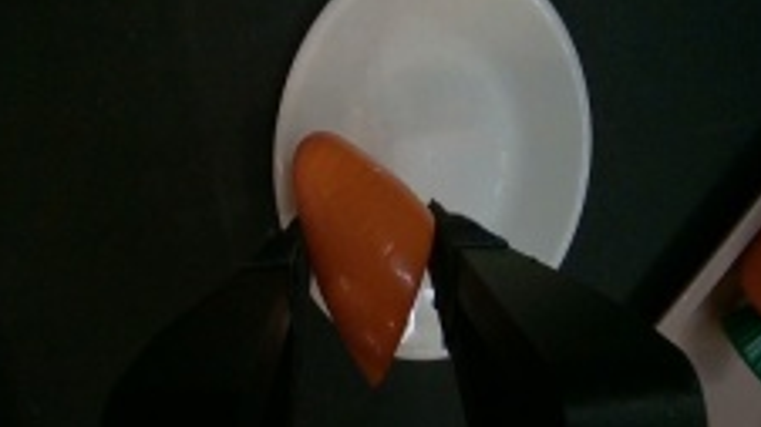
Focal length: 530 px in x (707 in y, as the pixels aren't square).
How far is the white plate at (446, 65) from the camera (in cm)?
17.4
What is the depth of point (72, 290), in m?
0.180
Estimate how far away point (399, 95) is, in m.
0.173
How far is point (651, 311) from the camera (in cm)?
20.0
